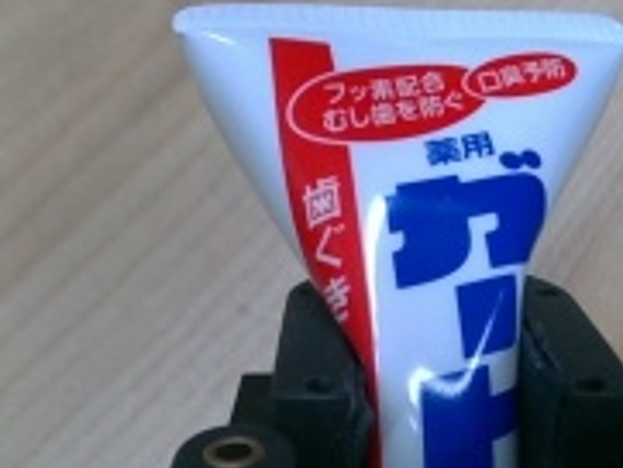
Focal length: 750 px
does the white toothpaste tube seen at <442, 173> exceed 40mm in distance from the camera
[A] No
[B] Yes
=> [B]
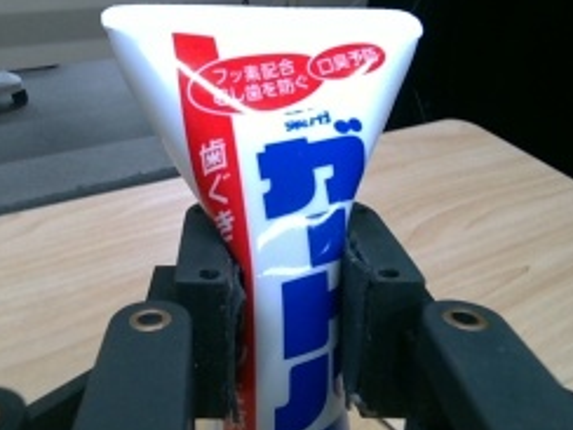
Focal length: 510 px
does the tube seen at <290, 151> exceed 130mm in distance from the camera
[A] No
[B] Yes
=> [A]
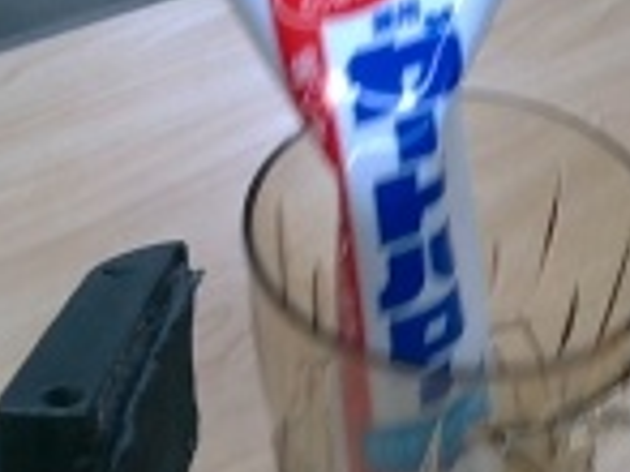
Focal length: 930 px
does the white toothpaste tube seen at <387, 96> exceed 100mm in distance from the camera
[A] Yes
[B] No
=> [A]
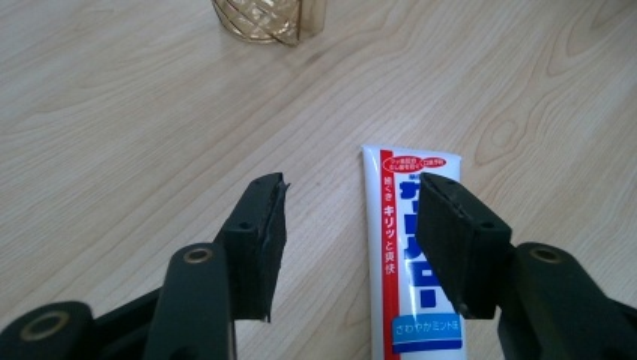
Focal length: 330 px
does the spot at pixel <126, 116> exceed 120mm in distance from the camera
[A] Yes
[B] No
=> [A]
